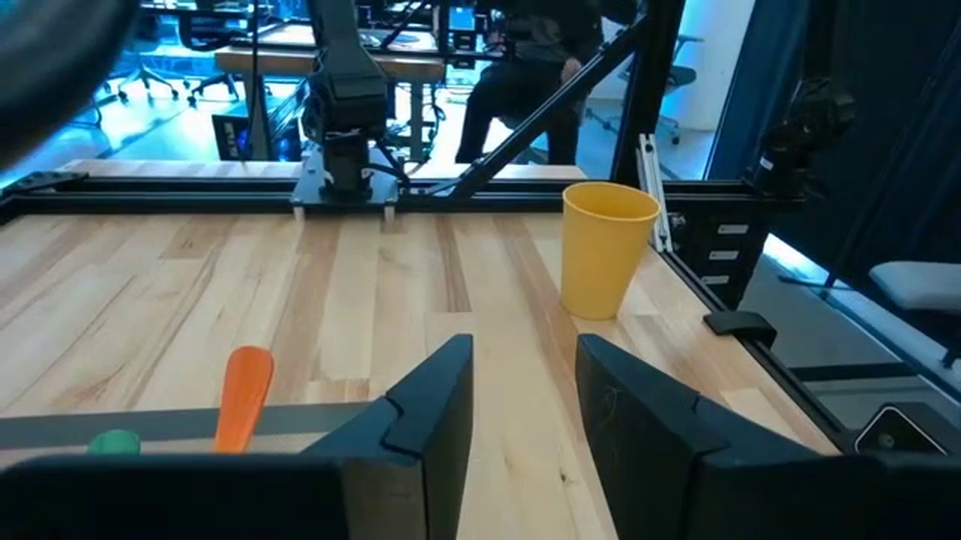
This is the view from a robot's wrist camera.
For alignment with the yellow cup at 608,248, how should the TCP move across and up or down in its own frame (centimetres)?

9.0 cm right; 5.9 cm down

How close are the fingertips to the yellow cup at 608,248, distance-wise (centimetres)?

approx. 30.3 cm

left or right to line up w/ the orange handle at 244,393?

left

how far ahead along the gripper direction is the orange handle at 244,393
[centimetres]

approx. 7.6 cm

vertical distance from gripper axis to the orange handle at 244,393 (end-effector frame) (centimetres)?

6.1 cm down

